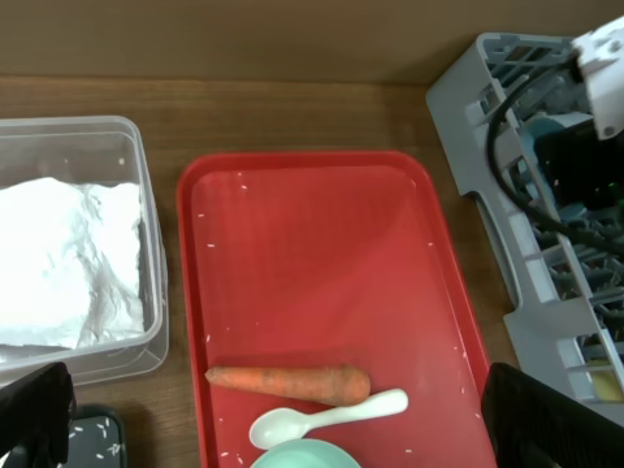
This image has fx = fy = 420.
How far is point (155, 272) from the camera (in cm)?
33.5
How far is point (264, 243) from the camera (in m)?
0.44
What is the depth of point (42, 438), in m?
0.08
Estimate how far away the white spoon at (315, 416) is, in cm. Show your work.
Actual size ≈ 15.1 cm
Endpoints: (250, 435), (403, 392)
Size in pixels = √((403 - 250)² + (435 - 392)²) = 159 px
Depth = focal length × actual size / size in pixels = 420 × 15.1 / 159 = 39.9 cm
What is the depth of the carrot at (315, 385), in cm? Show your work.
Actual size ≈ 13.4 cm
Endpoints: (219, 385), (369, 385)
Size in pixels = 369 - 219 = 150 px
Depth = focal length × actual size / size in pixels = 420 × 13.4 / 150 = 37.5 cm
